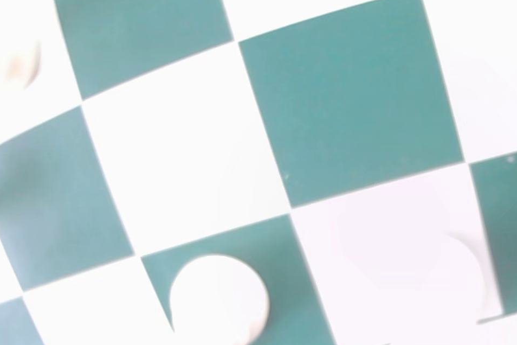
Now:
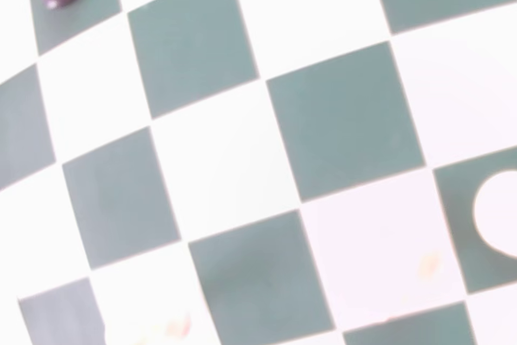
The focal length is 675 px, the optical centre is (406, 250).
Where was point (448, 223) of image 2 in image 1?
out of view
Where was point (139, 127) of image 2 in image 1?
out of view
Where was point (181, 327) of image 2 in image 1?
[29, 71]
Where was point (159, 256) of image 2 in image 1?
out of view
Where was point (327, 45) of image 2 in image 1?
out of view
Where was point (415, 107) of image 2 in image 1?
out of view
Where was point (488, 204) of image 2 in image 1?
out of view
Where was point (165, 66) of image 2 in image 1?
out of view
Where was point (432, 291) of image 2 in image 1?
out of view
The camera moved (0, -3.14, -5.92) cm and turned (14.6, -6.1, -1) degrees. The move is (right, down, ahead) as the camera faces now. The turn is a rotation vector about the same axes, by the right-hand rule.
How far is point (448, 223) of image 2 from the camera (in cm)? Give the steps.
Match in image 1: out of view, so can't triangulate
Depth ≈ 18.4 cm
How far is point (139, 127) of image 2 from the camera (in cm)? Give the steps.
Match in image 1: out of view, so can't triangulate
Depth ≈ 18.4 cm
